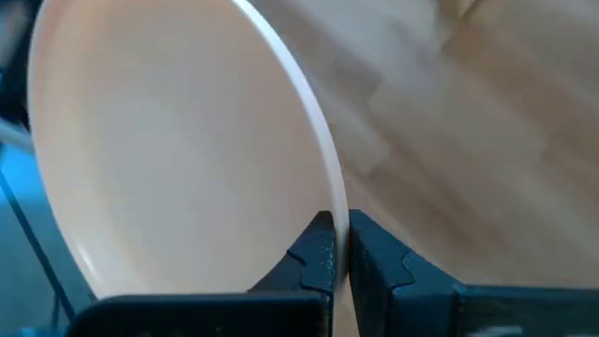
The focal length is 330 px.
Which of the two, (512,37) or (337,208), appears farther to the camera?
(512,37)

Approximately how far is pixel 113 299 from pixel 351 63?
0.313 meters

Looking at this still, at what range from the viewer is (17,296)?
2016 mm

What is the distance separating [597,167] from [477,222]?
0.298 feet

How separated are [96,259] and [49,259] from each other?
7.769 feet

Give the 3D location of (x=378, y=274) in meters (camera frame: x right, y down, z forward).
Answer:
(0.016, 0.022, 0.068)

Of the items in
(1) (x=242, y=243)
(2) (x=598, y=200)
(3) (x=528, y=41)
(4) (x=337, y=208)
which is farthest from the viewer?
(3) (x=528, y=41)

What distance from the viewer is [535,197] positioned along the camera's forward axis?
24.9 centimetres

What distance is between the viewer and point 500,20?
0.862 ft

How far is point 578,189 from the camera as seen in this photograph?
23.7cm

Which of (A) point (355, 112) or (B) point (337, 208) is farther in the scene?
(A) point (355, 112)

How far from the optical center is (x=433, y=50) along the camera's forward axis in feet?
0.935

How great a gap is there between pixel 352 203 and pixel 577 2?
0.776ft

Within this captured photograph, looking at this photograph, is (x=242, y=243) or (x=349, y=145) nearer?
(x=242, y=243)

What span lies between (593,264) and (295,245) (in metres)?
0.270

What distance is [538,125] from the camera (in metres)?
0.249

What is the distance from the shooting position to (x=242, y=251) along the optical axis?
0.136 metres

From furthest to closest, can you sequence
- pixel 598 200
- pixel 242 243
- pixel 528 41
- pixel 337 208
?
pixel 528 41 > pixel 598 200 > pixel 242 243 > pixel 337 208

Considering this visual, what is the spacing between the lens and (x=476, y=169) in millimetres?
267

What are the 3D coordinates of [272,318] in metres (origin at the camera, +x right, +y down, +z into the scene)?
(-0.003, 0.016, 0.035)

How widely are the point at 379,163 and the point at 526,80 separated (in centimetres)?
13.4

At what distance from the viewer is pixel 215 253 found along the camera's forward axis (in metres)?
0.145

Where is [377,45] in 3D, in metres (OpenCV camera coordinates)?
(0.074, -0.116, 0.307)
